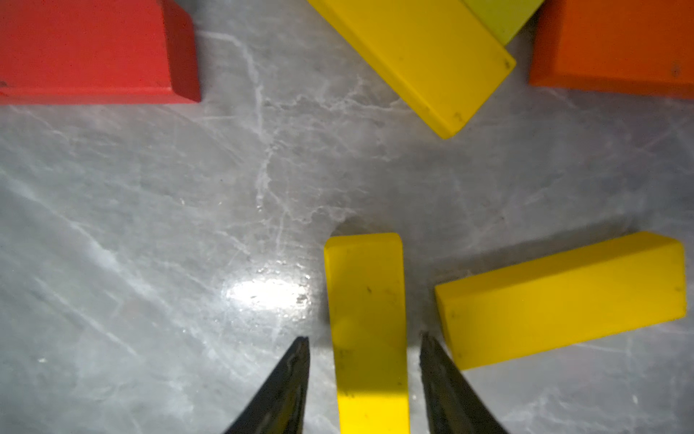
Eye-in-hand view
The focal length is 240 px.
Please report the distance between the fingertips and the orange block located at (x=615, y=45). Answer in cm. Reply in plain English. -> Distance from the claw tips to the orange block located at (x=615, y=45) is estimated at 13.3 cm.
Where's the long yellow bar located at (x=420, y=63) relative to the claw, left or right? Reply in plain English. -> In this image, the long yellow bar located at (x=420, y=63) sits on the gripper's right.
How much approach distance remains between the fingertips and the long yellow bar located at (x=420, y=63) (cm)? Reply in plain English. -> Along where the gripper points, the separation between its tips and the long yellow bar located at (x=420, y=63) is 3.0 cm.
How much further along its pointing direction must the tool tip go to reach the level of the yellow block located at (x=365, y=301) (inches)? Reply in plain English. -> The yellow block located at (x=365, y=301) lies ahead of the gripper tips, along the gripper axis, by 0.3 in.
